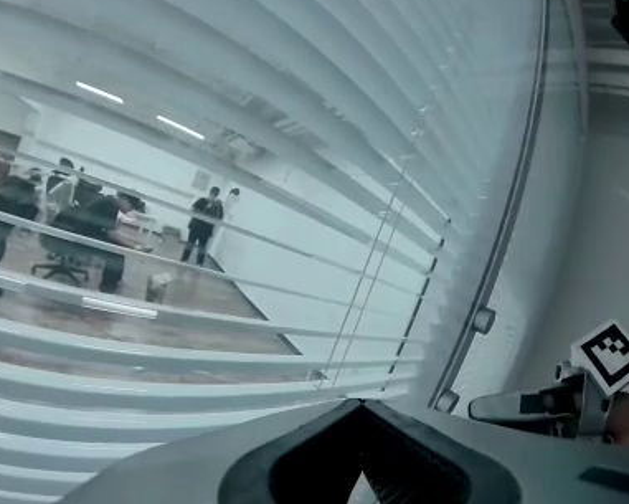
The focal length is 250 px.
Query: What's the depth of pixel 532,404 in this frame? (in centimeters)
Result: Approximately 15.2 centimeters
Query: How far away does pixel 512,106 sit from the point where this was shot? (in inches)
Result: Approximately 11.5 inches
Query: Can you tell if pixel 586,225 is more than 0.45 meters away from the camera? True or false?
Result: True
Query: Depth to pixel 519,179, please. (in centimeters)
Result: Approximately 29.9 centimeters
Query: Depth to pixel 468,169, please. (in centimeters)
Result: Approximately 25.7 centimeters
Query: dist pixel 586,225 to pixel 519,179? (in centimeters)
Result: Approximately 145.7 centimeters
